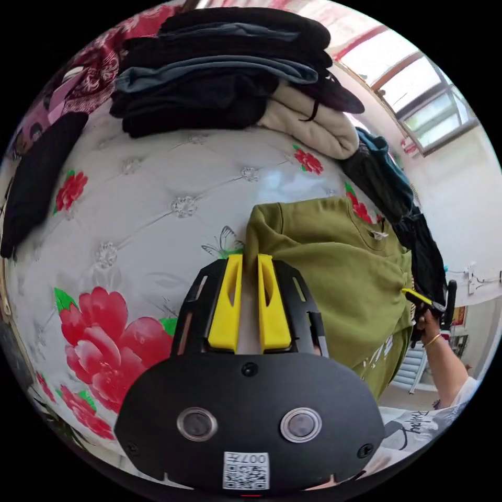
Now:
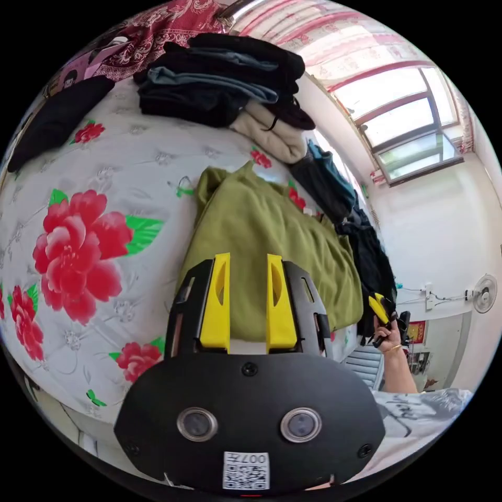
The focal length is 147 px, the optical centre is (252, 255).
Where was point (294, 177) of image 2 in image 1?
[348, 176]
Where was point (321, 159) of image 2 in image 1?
[379, 152]
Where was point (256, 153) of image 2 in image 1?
[301, 155]
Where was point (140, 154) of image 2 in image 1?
[146, 206]
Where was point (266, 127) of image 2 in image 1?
[306, 117]
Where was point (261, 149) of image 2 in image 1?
[304, 146]
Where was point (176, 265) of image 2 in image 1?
hidden
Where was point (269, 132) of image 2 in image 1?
[310, 122]
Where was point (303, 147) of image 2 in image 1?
[354, 137]
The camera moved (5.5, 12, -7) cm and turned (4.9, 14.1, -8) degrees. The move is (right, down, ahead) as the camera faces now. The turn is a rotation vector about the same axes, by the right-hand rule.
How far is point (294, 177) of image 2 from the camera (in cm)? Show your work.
In image 1: (348, 176)
Lens distortion: too large to triangulate
Depth ≈ 46.7 cm
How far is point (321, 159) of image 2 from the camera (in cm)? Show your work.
In image 1: (379, 152)
Lens distortion: too large to triangulate
Depth ≈ 38.8 cm
